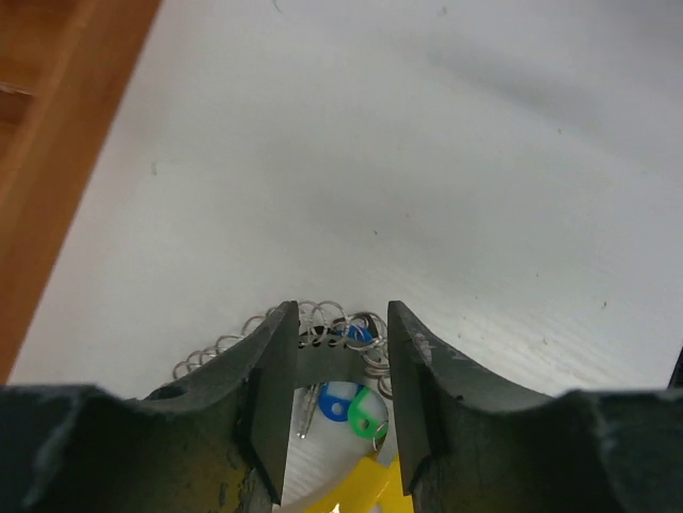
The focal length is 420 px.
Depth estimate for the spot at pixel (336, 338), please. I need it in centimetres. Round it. 21 cm.
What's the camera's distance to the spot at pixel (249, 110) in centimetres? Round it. 25 cm.
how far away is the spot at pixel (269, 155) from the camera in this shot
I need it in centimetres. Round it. 24 cm.
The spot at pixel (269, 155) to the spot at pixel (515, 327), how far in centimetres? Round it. 17 cm.
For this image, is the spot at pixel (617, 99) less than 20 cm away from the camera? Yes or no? No.
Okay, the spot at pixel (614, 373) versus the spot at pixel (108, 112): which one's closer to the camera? The spot at pixel (614, 373).
